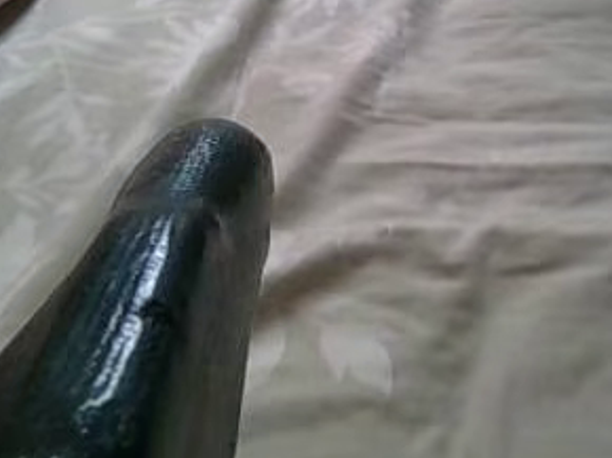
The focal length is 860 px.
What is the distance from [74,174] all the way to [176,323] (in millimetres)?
411

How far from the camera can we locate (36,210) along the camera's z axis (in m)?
0.45

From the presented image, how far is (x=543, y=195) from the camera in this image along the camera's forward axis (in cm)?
42.5

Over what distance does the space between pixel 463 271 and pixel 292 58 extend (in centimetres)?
18.8

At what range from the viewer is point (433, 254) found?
0.41 m

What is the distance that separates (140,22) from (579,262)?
317 millimetres

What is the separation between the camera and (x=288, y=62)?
51.1 centimetres

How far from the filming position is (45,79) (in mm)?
513

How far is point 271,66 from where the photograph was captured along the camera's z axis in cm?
50.9

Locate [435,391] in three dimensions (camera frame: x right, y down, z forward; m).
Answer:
(0.055, 0.068, 0.364)

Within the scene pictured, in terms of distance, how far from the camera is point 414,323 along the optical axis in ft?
1.26

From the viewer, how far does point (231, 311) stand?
86mm

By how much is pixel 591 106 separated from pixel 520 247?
117 mm

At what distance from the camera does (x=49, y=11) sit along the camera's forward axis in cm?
55.8

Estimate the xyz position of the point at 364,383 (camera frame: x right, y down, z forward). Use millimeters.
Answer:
(25, 65, 370)

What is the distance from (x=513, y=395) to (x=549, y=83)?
207 mm

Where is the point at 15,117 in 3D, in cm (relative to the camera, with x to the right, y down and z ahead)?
(-16.2, -6.4, 49.3)

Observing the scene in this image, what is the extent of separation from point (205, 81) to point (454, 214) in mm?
174
